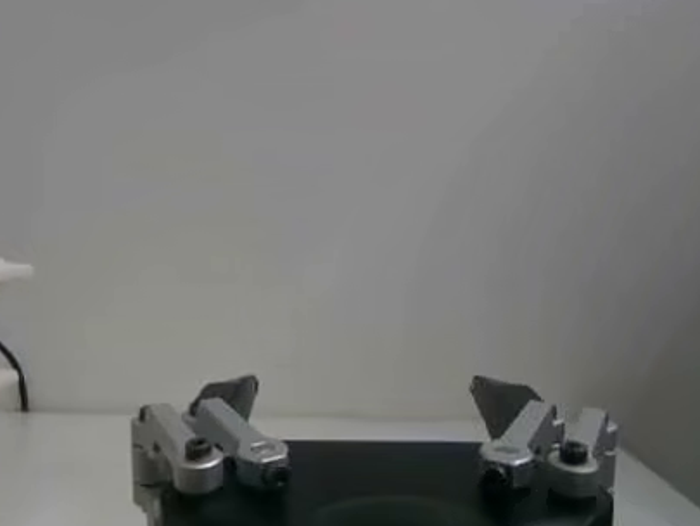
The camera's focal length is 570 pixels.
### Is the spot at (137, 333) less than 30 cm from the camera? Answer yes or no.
no

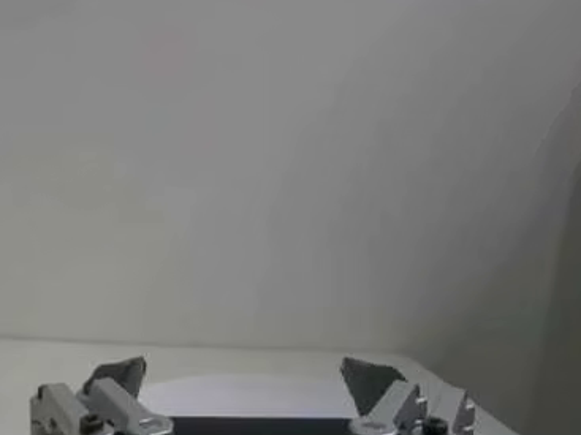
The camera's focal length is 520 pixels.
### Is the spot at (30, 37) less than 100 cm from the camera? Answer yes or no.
yes

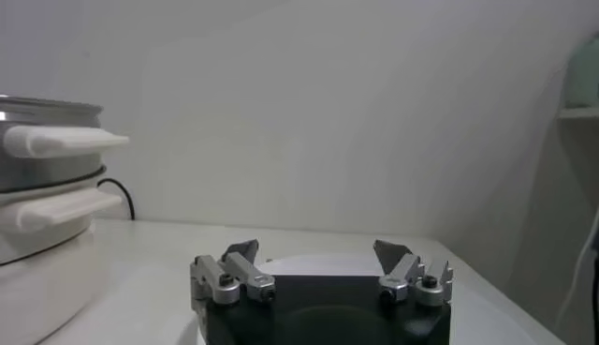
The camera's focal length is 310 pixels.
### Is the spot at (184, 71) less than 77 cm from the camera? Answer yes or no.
yes

